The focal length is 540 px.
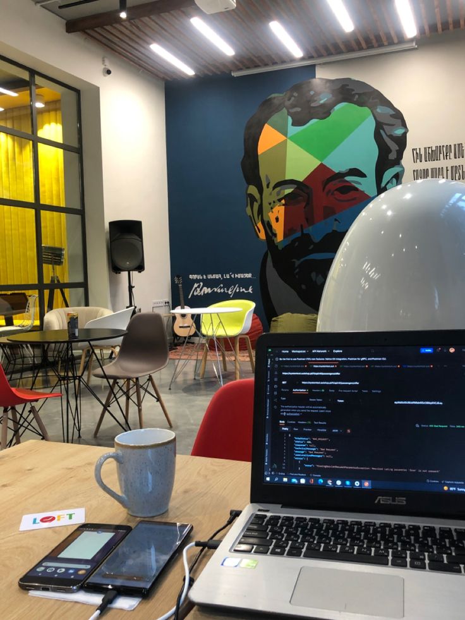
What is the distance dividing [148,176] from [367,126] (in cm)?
326

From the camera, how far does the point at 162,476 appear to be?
801 mm

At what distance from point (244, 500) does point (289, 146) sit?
7.63 m

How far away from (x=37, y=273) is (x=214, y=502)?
244 inches

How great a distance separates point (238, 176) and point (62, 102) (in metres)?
2.68

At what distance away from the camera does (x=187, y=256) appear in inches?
344

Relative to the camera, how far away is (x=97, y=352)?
696cm

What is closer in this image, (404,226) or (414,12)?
(404,226)

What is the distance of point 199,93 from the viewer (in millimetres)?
8461

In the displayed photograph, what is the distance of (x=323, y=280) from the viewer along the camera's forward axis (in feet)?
25.2

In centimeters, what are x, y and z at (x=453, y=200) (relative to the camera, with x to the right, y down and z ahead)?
(43, -21, 105)

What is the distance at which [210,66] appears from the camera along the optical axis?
7945mm

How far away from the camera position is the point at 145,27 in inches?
258

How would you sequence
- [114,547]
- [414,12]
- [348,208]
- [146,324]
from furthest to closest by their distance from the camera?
[348,208] > [414,12] > [146,324] > [114,547]

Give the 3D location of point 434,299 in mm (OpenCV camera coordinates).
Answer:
(372, -19, 1003)

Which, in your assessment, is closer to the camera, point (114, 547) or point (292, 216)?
point (114, 547)

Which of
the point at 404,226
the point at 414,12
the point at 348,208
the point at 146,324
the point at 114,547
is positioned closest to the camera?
the point at 114,547

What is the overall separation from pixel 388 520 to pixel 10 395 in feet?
8.56

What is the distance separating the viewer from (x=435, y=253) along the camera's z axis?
1014 millimetres

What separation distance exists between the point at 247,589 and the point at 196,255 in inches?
323

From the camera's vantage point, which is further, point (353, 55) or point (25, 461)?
point (353, 55)

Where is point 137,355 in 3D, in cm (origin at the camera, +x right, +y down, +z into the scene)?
(-71, 34, 409)

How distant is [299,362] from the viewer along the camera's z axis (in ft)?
2.68
